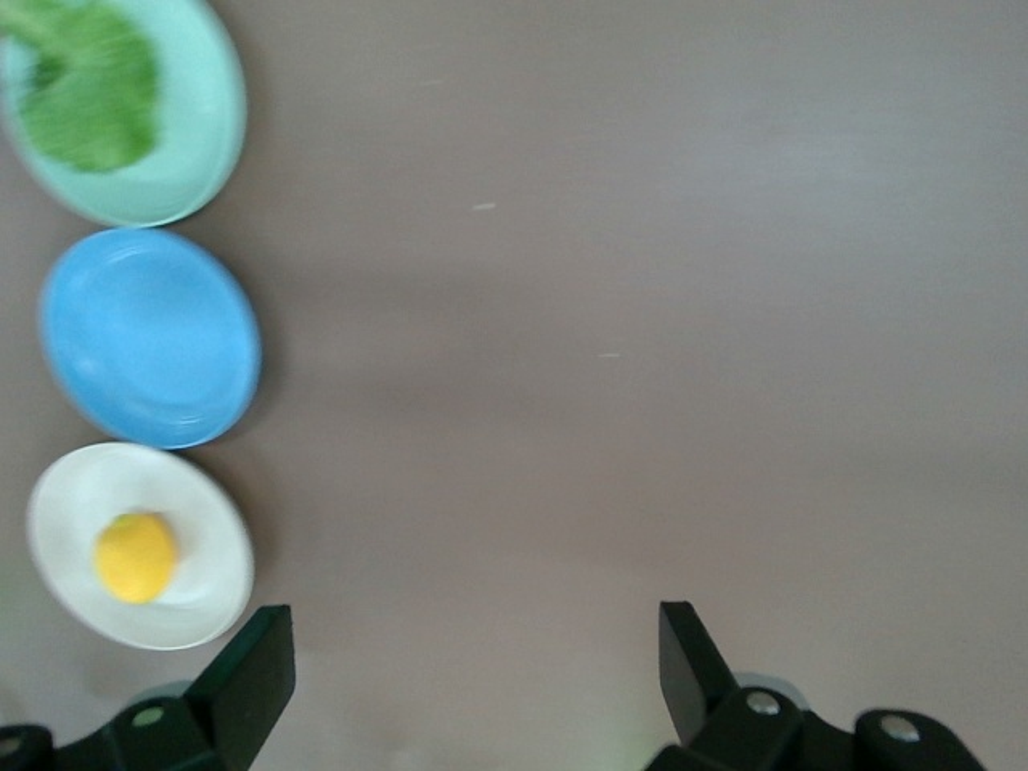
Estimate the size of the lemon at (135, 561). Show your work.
Real size ~ 8.4 cm
Edge pixels: (135, 513), (135, 603)
Size in the image = 603 - 513 = 90 px
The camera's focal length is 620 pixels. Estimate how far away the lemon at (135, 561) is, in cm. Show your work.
Distance from the camera = focal length * real size / size in the image = 620 * 8.4 / 90 = 57.9 cm
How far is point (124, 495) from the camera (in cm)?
61.0
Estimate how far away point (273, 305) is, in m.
0.549
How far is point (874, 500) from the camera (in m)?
0.524
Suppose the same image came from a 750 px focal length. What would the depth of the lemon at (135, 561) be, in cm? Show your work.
Distance from the camera = focal length * real size / size in the image = 750 * 8.4 / 90 = 70.0 cm
